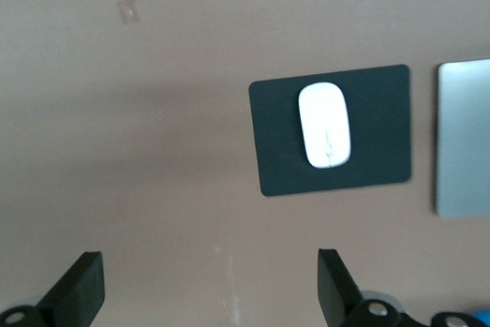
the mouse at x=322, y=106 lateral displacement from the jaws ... Right 12 cm.
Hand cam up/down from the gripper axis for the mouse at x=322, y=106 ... Up.
